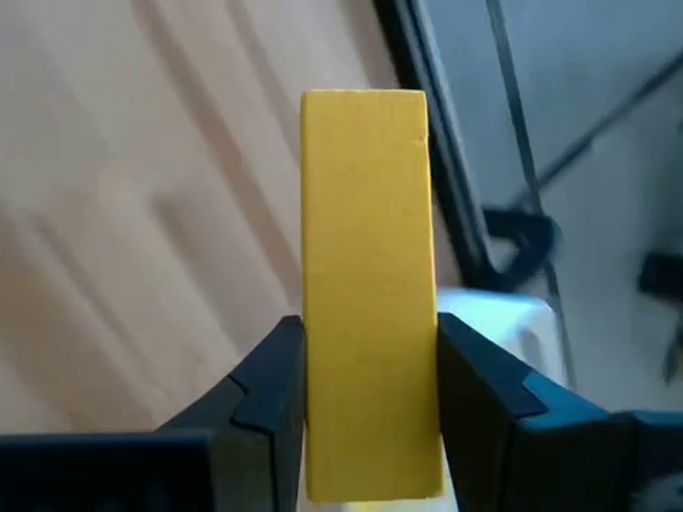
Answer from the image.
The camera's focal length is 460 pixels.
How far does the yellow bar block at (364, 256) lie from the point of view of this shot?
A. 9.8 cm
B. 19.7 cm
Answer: A
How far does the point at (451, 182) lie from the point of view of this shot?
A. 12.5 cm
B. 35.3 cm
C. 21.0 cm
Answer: B
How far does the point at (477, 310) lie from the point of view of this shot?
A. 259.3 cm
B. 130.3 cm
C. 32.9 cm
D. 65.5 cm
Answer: C
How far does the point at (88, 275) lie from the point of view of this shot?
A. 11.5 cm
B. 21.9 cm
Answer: B
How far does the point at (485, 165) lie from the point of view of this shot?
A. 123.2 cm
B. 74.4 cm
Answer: A
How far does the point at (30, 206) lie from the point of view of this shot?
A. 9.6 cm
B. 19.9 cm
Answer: B
